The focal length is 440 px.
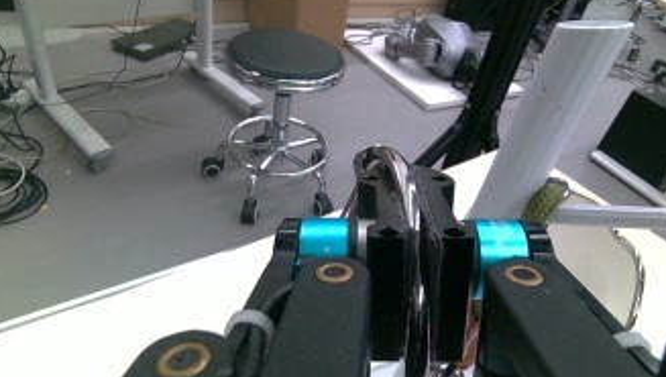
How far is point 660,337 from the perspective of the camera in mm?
371

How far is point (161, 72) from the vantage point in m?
1.90

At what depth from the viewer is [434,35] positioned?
2.17 m

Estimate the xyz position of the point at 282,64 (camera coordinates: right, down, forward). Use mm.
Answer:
(-126, -312, 1113)

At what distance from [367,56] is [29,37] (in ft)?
4.90

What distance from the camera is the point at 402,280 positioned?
0.266 ft

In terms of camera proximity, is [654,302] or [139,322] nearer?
[139,322]

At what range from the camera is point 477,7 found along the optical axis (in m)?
2.89

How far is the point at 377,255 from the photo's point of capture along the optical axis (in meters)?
0.08

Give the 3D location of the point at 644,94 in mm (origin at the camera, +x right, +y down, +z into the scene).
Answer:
(1285, -387, 1733)

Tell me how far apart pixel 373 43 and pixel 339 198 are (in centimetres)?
138.6

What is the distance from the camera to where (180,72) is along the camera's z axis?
1.93 meters

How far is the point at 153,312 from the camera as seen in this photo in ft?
1.10

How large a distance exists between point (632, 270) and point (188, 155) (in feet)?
4.54

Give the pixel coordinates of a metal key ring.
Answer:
(387, 164)

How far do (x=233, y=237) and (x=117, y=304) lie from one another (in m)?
0.92

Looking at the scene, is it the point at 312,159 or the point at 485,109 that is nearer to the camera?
the point at 485,109
